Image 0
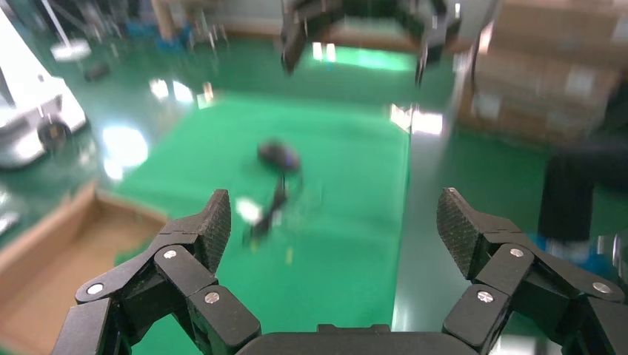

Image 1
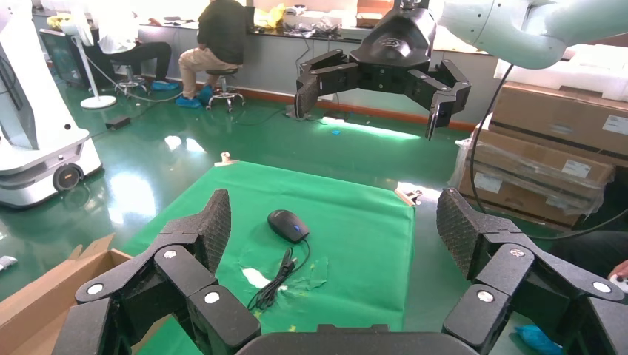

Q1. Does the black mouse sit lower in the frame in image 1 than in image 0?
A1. yes

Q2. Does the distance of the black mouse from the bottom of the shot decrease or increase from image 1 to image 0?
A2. increase

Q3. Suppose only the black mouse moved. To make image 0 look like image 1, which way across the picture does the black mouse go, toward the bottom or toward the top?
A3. toward the bottom

